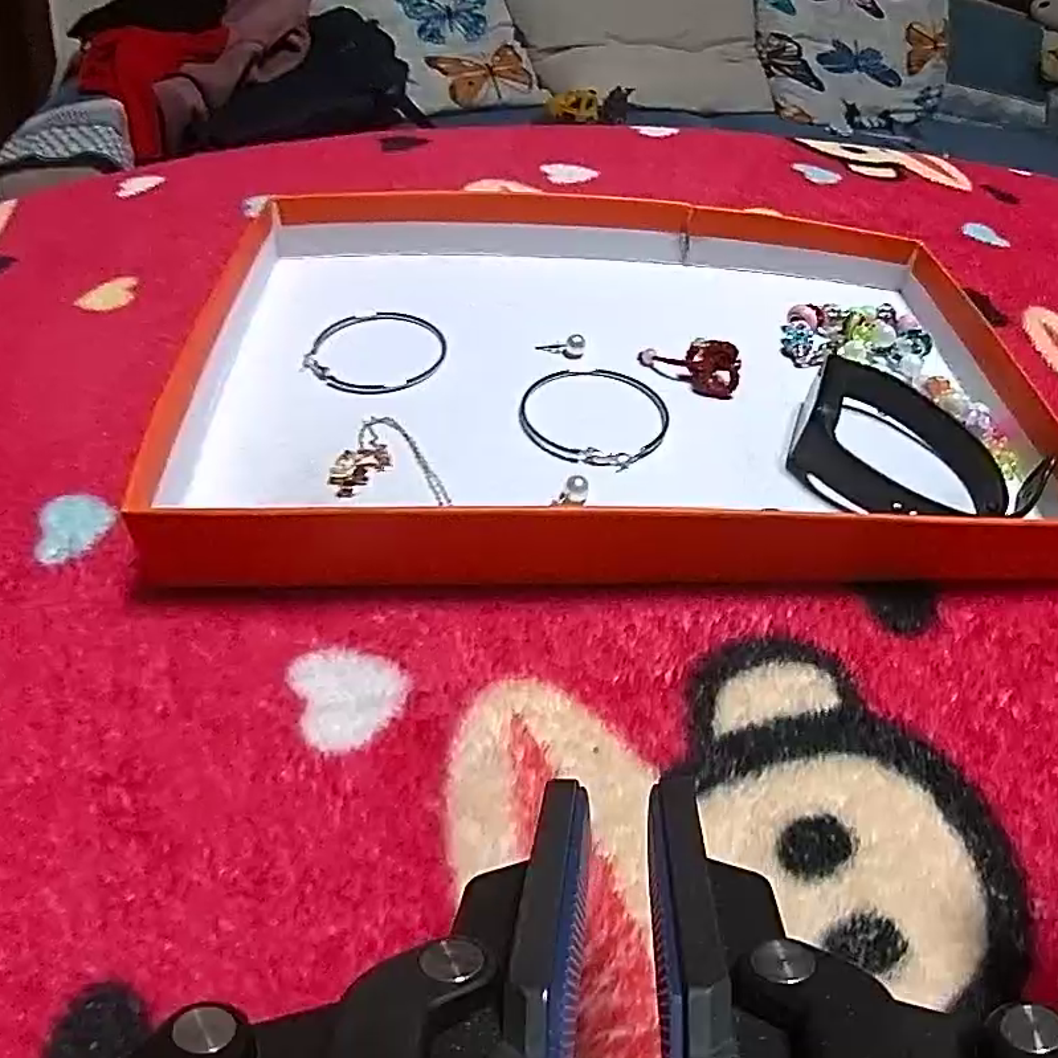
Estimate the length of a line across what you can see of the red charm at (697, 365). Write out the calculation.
Actual span ≈ 3.7 cm
Opposite edges: (638, 355), (739, 372)
Span in pixels = √((739 - 638)² + (372 - 355)²) = 102 px
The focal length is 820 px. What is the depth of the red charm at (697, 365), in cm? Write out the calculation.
Depth = focal length × actual span / span in pixels = 820 × 3.7 / 102 = 29.7 cm
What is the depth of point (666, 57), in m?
1.49
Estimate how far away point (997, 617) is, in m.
0.24
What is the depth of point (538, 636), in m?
0.21
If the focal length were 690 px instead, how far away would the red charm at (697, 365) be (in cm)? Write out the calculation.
Depth = focal length × actual span / span in pixels = 690 × 3.7 / 102 = 25.0 cm
